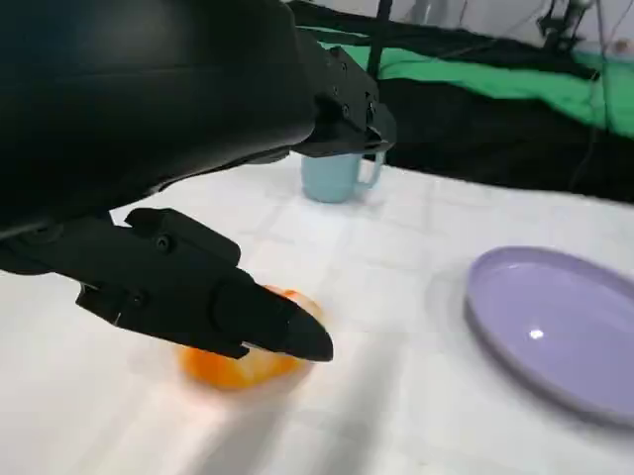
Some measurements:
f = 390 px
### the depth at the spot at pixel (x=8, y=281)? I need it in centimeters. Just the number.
32.1

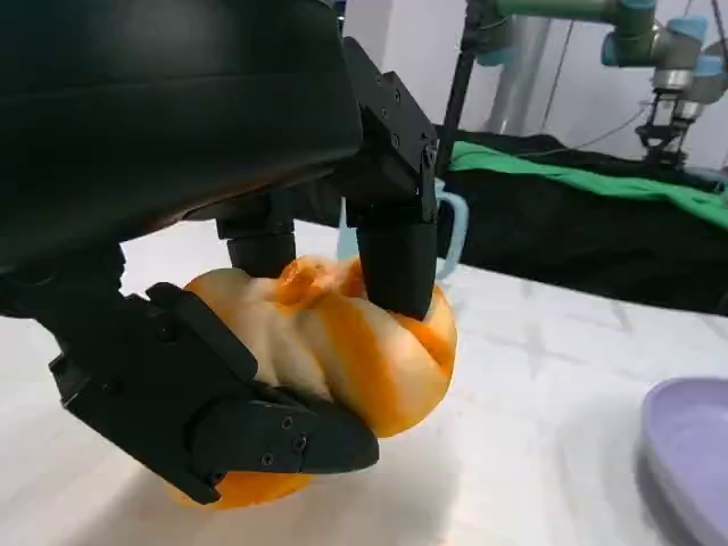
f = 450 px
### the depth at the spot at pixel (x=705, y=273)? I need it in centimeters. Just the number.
63.8

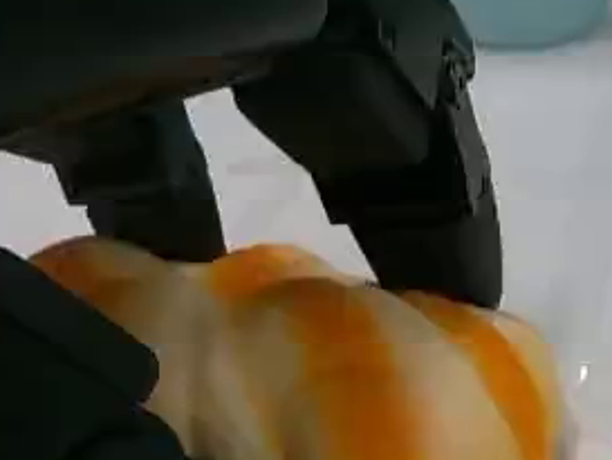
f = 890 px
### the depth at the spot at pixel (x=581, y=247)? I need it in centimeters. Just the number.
21.2

